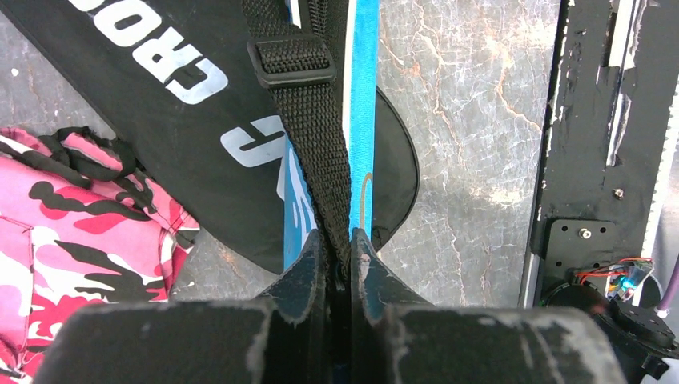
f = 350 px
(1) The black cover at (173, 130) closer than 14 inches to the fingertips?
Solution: yes
